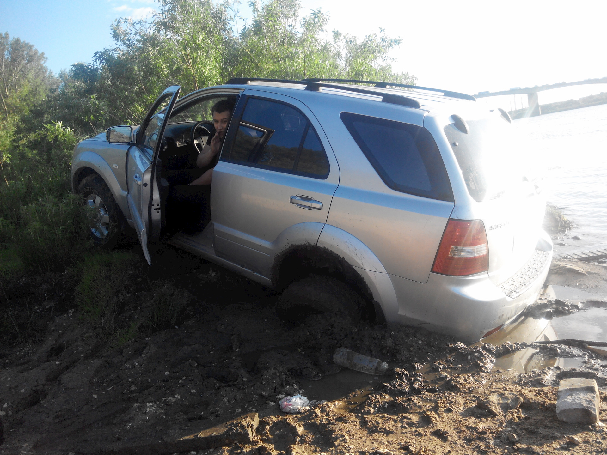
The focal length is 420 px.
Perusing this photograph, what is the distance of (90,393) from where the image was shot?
2801mm

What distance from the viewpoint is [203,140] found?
496 cm

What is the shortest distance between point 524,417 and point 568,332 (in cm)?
143

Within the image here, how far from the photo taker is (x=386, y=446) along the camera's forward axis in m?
2.08

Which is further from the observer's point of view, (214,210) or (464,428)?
(214,210)

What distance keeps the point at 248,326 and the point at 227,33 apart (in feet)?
32.5

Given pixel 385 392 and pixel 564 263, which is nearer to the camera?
pixel 385 392

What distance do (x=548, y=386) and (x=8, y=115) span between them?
24770mm

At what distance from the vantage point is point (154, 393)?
270 cm

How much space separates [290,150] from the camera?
319 cm

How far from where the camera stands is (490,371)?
2654 mm

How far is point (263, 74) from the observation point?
32.3 feet

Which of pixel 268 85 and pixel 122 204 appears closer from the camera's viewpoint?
pixel 268 85

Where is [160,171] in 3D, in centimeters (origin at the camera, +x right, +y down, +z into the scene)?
(-124, -49, 364)

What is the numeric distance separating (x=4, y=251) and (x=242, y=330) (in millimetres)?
3727

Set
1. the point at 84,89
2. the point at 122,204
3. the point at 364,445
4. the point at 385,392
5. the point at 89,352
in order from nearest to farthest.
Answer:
the point at 364,445, the point at 385,392, the point at 89,352, the point at 122,204, the point at 84,89

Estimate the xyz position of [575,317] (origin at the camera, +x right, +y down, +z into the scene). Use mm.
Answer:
(2304, 758, 3545)

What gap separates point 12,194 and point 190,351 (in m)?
4.86

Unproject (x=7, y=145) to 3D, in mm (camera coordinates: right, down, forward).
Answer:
(-7763, -2162, 11000)

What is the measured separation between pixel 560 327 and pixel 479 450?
1.83 metres

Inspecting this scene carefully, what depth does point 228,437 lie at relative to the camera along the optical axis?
2.21 meters

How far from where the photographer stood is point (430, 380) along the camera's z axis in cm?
258

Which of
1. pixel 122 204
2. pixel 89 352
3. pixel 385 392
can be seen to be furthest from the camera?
pixel 122 204
